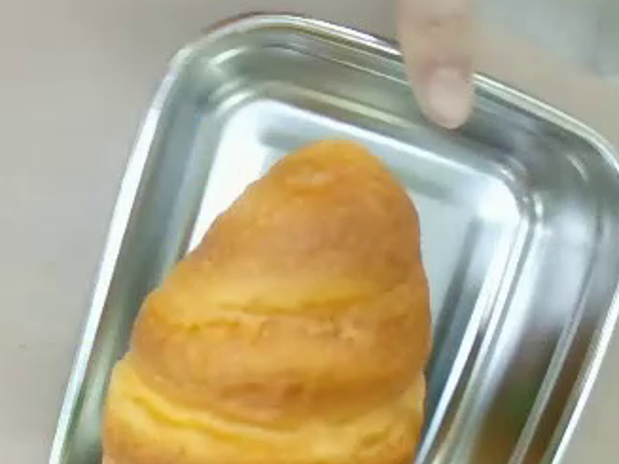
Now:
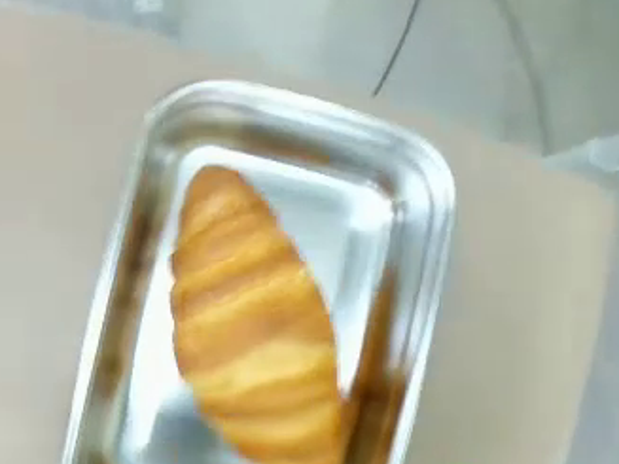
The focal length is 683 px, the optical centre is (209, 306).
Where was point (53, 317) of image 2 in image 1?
[37, 330]
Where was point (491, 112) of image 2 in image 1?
[582, 6]
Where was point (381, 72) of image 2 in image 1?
out of view
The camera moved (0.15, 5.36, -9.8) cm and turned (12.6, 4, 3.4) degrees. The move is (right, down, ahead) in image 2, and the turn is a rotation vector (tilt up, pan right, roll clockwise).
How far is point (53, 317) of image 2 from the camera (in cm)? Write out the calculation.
In image 1: (37, 330)
Lens distortion: small
With the camera's turn undone = (37, 330) rotated by (-12.6, -4, -3.4) degrees = (-15, 499)
Parallax in y = 499 − 317 = 182 px
Pixels from centre = 499 − 306 = 193 px
Depth = (focal length × move down − pixels from centre × move ahead) ÷ parallax = (683 × 5.36 − 193 × (-9.8)) ÷ 182 = (3660.88 − (-1891.4)) ÷ 182 = 5552.28 ÷ 182 = 30.5 cm
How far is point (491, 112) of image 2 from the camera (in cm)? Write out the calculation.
In image 1: (582, 6)
Lens distortion: too large to triangulate
Estimated depth ≈ 123.3 cm
